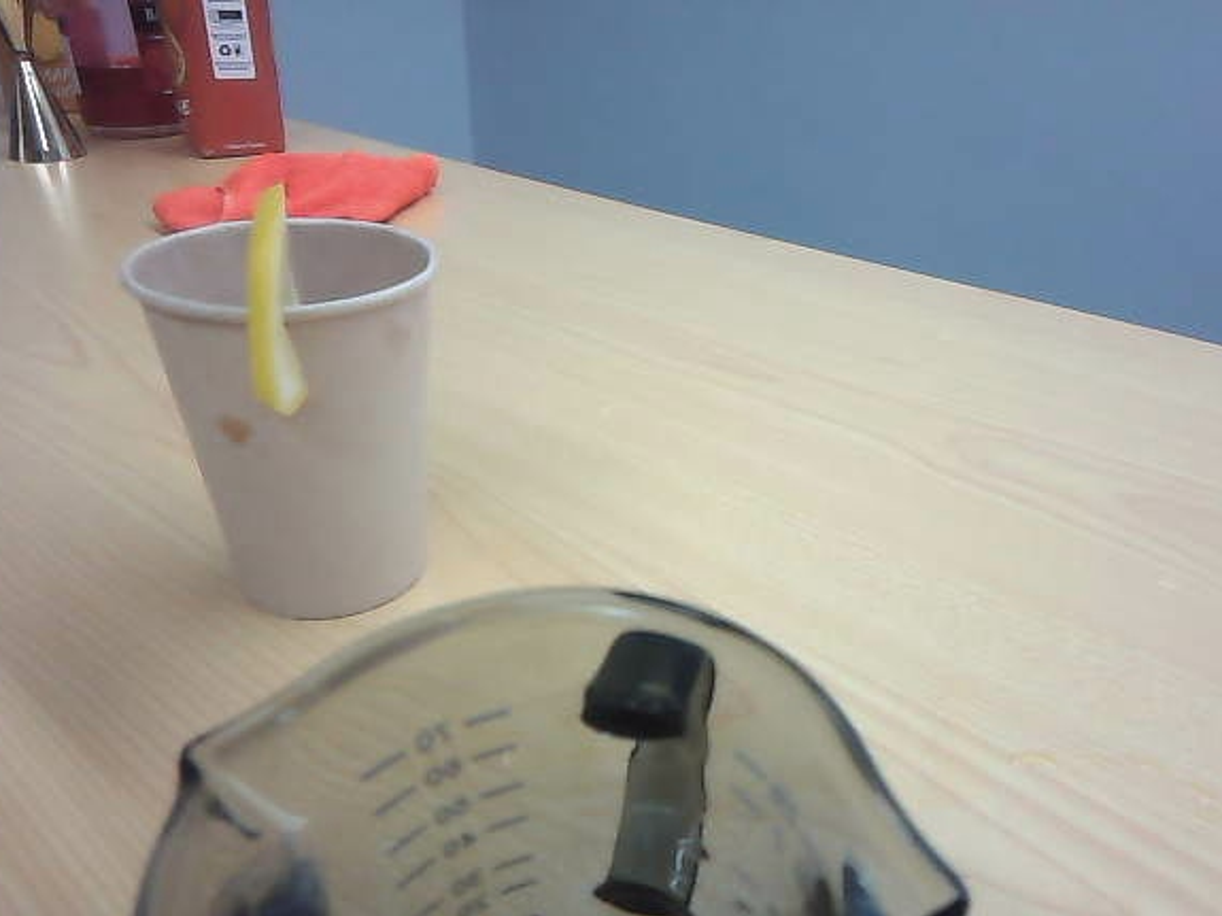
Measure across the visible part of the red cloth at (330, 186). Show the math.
True size ≈ 17.2 cm
Endpoints: (163, 195), (437, 181)
Size in pixels = √((437 - 163)² + (195 - 181)²) = 274 px
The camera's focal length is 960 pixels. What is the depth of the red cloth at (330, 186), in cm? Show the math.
Distance = focal length × true size / size in pixels = 960 × 17.2 / 274 = 60.3 cm
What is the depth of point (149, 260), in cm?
24.3
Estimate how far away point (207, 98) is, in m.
0.73
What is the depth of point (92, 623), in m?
0.26
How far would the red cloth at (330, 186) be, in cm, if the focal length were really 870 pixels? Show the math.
Distance = focal length × true size / size in pixels = 870 × 17.2 / 274 = 54.6 cm
